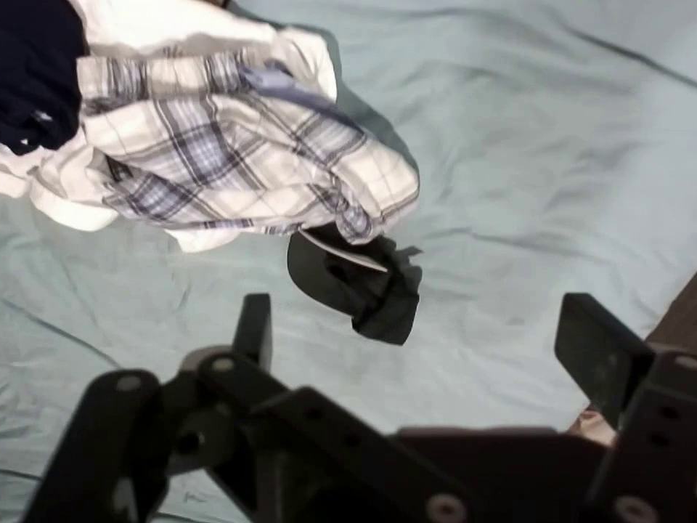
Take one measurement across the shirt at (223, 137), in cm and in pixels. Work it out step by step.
Real span ~ 32.2 cm
Opposite edges: (83, 127), (393, 151)
Span in the image = sqrt((393 - 83)**2 + (151 - 127)**2) = 311 px
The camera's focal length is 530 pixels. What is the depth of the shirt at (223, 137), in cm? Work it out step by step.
Depth = focal length * real span / span in the image = 530 * 32.2 / 311 = 54.9 cm
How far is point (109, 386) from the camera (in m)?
0.106
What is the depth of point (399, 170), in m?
0.603
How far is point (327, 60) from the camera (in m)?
0.551
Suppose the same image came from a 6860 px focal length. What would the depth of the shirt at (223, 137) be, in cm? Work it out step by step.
Depth = focal length * real span / span in the image = 6860 * 32.2 / 311 = 710.3 cm
